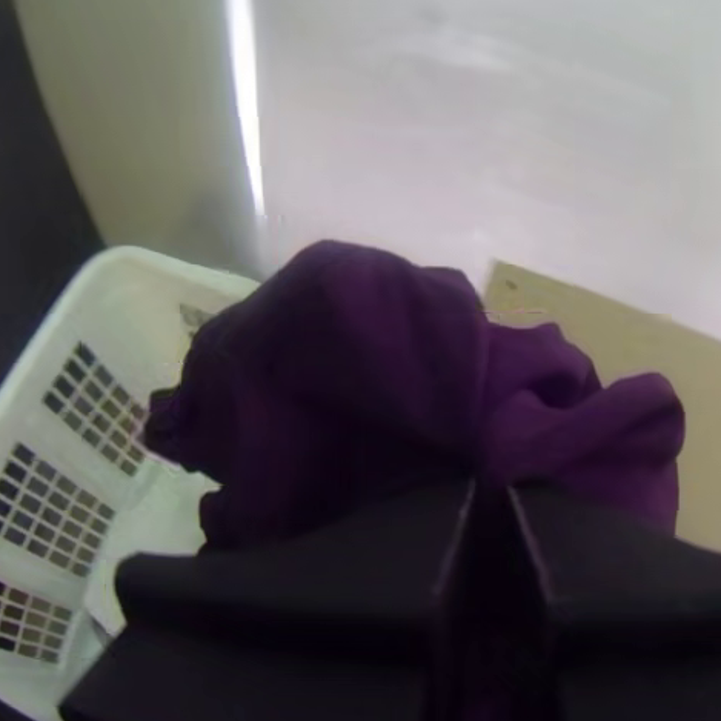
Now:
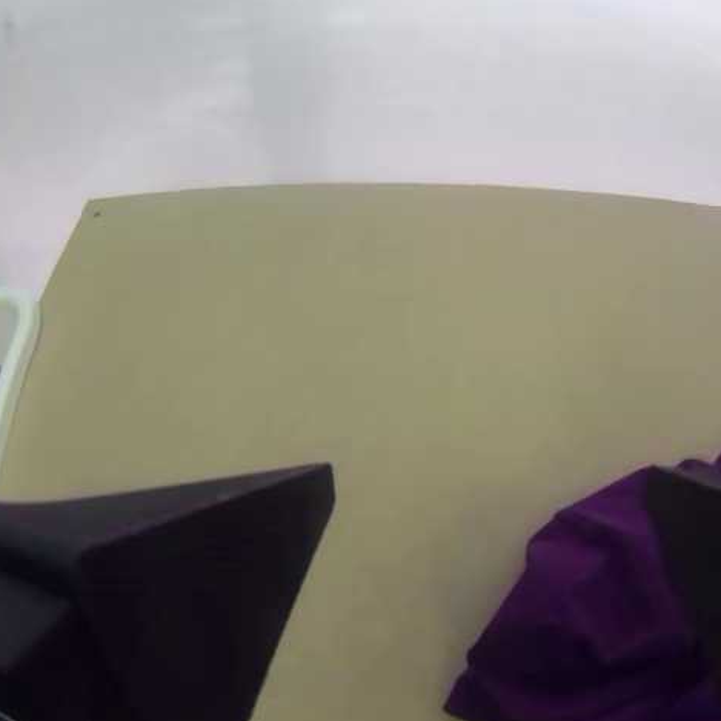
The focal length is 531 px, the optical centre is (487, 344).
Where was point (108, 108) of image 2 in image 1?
[512, 158]
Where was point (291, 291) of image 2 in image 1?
[708, 457]
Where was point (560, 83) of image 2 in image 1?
out of view
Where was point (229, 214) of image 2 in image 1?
[651, 350]
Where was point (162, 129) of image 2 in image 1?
[561, 203]
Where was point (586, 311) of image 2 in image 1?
out of view
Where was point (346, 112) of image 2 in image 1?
out of view
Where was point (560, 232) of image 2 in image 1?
out of view
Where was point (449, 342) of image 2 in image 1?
out of view
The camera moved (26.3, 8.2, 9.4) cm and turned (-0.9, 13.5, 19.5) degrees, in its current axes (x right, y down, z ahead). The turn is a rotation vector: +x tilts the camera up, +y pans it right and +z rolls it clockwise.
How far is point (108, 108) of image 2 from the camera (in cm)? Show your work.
Same point in image 1: (512, 158)
Lens distortion: too large to triangulate
Estimated depth ≈ 45.1 cm
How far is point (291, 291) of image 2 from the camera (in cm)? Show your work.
Same point in image 1: (708, 457)
Lens distortion: too large to triangulate
Estimated depth ≈ 38.5 cm
